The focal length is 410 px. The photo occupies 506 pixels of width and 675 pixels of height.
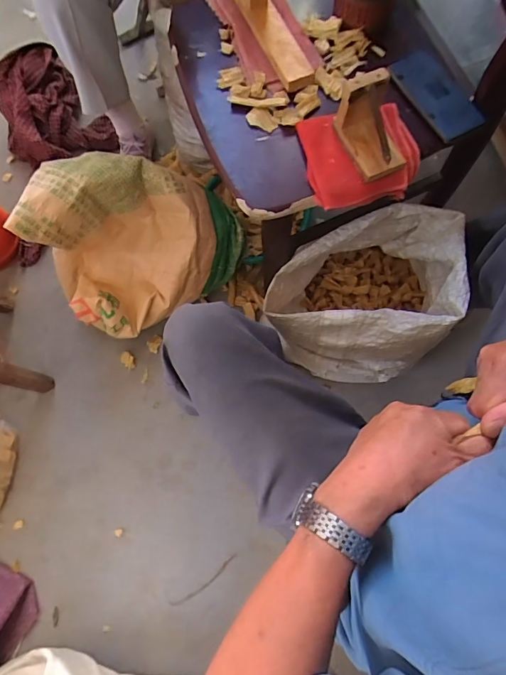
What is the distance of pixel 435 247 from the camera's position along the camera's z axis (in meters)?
0.712

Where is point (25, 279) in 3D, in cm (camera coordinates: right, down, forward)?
(-56.7, -14.4, 102.2)

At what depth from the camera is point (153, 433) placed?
3.056ft

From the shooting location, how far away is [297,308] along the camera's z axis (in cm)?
83.1

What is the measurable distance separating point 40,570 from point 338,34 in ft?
3.795

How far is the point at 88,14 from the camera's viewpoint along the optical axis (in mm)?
729

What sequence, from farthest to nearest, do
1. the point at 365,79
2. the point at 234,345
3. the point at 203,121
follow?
1. the point at 203,121
2. the point at 365,79
3. the point at 234,345

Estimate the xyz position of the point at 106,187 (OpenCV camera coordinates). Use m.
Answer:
(-0.253, -0.260, 0.711)

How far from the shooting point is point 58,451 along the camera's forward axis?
3.012 feet

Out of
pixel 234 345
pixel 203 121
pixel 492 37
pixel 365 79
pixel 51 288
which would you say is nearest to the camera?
pixel 234 345

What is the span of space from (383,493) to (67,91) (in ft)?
4.309

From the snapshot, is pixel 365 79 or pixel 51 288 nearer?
pixel 365 79

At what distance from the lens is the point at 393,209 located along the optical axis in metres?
0.730

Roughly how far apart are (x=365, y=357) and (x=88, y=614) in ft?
2.514

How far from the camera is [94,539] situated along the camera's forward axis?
874 mm

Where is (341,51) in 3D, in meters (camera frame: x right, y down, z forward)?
(0.143, -0.461, 0.661)

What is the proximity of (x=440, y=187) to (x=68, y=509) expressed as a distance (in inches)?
40.04

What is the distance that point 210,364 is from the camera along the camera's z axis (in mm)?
469

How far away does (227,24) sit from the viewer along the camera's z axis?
67.6 cm

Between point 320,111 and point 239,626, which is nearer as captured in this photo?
point 239,626

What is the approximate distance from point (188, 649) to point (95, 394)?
562 mm

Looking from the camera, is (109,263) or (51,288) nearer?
(109,263)

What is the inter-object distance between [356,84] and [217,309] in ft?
1.145
